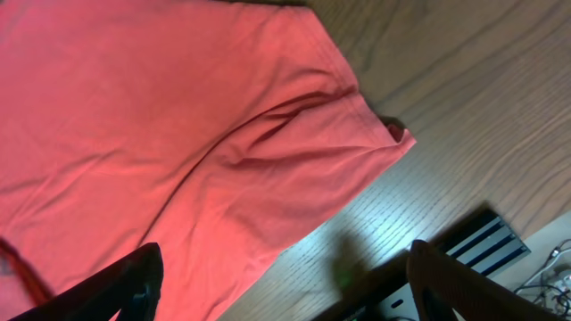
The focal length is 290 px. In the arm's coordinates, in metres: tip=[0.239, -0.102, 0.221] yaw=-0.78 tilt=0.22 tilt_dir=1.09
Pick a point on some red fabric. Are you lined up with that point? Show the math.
Red fabric: at (194, 138)
Going straight down, the gripper lands at: (298, 146)
Error right in the picture ~ -0.117 m
Error up in the picture ~ 0.006 m
Picture right, in the arm's axes = (cos(yaw), sin(yaw)) = (cos(-0.78), sin(-0.78)) = (0.711, -0.703)
Picture up, in the arm's axes = (-sin(yaw), cos(yaw)) = (0.703, 0.711)
Move = error right * picture right + error up * picture up = -0.117 * (0.711, -0.703) + 0.006 * (0.703, 0.711) = (-0.079, 0.087) m
New position = tip + move = (0.239, -0.102) + (-0.079, 0.087) = (0.160, -0.015) m
Length of the move = sqrt((-0.079)**2 + 0.087**2) = 0.118 m
Lined up (within 0.02 m)? 0.118 >= 0.02, so no
